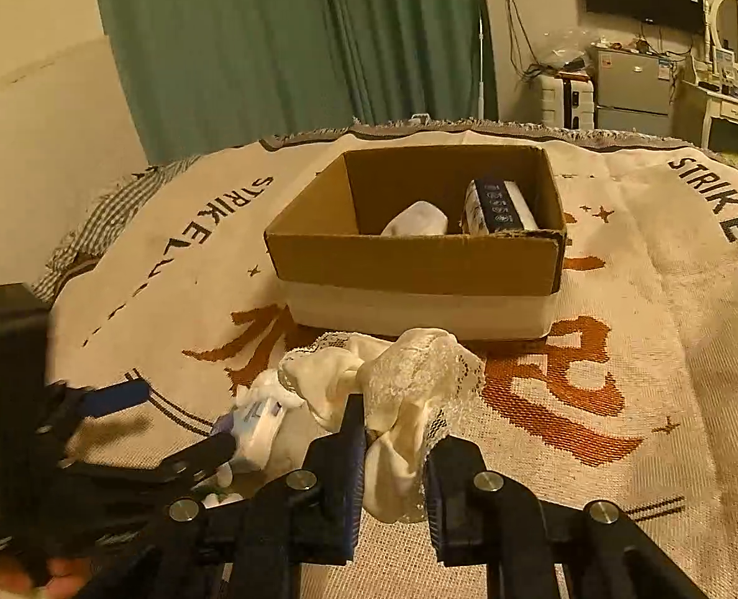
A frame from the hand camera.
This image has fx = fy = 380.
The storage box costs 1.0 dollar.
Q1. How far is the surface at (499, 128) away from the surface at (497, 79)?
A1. Best guess: 158.5cm.

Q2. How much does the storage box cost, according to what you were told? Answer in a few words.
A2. 1.0 dollar

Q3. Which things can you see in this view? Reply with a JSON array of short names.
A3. ["open box", "cream lacy cloth", "patterned blanket", "green curtain", "white suitcase", "small fridge", "dressing table", "black gripper jaws"]

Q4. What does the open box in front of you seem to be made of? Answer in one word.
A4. Cardboard

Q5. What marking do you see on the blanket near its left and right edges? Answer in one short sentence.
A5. It has dark capital letters that include the word STRIKE.

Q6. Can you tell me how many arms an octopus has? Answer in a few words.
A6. Eight arms

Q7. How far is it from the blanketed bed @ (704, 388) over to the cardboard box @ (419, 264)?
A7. The distance is about 22.9cm.

